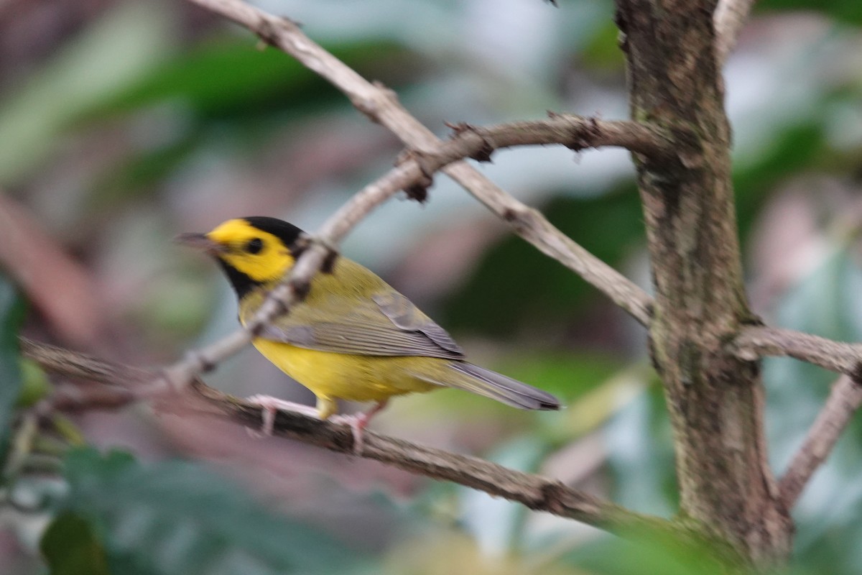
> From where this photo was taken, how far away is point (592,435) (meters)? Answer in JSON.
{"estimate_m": 0.638}
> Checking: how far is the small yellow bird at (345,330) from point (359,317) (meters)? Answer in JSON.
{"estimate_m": 0.007}
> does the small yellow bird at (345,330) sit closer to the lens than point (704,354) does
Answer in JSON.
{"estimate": false}
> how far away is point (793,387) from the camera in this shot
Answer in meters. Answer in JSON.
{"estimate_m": 0.588}
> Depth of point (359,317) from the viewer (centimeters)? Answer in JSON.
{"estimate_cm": 54.8}
